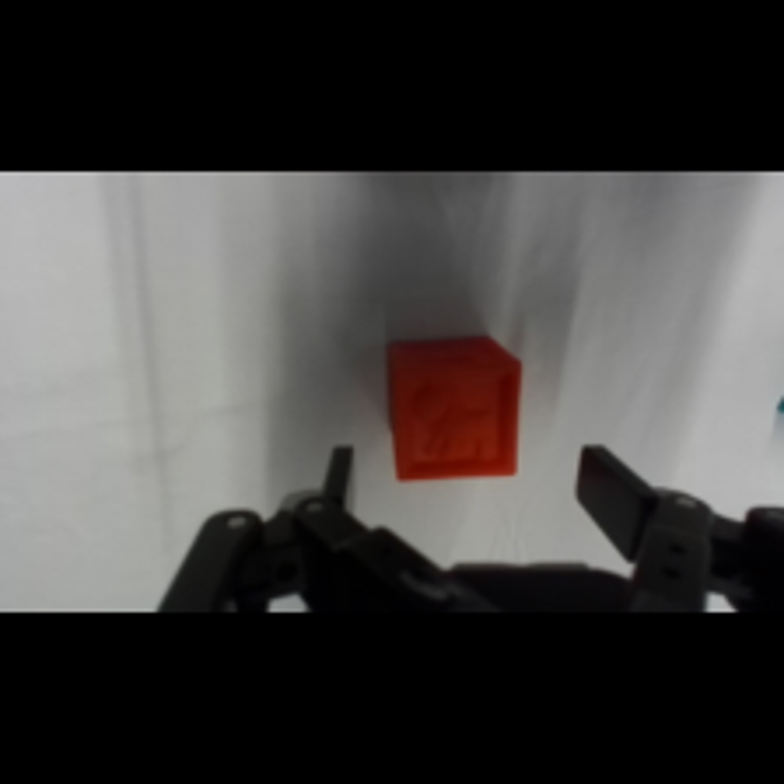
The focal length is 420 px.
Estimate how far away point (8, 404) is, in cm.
23.0
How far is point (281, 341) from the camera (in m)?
0.223
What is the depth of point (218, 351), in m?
0.224
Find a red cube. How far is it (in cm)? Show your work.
Pixel: (456, 404)
Edge pixels: (393, 407), (516, 407)
Span in the image = 516 - 393 = 123 px
True span ≈ 5.2 cm
Distance from the camera = focal length * true span / span in the image = 420 * 5.2 / 123 = 17.8 cm
